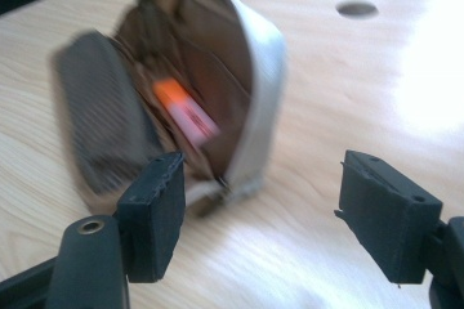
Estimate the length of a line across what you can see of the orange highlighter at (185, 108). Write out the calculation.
Real size ≈ 2.3 cm
Edges: (173, 117), (195, 101)
Size in the image = √((195 - 173)² + (117 - 101)²) = 27 px
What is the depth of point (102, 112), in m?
0.193
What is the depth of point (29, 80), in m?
0.327
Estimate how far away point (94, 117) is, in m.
0.193
